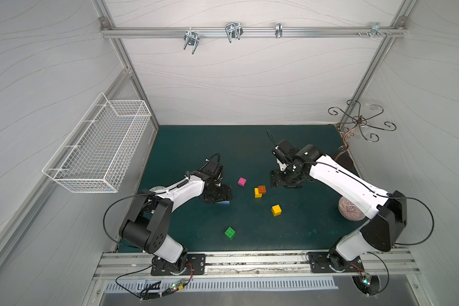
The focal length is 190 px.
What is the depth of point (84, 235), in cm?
68.4
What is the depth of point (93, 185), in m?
0.566
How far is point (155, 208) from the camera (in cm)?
49.6
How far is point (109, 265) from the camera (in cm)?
76.2
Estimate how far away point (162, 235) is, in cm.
46.5
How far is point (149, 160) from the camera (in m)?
1.069
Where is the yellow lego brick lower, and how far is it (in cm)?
(276, 210), 85.6 cm
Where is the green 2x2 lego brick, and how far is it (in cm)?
(230, 233), 79.3 cm
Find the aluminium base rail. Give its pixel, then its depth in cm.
(382, 263), 68.8 cm
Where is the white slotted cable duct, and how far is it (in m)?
(192, 284), 0.713 m
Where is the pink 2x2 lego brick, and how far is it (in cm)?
(242, 181), 96.2 cm
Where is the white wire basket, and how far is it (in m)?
(89, 154), 0.677 m
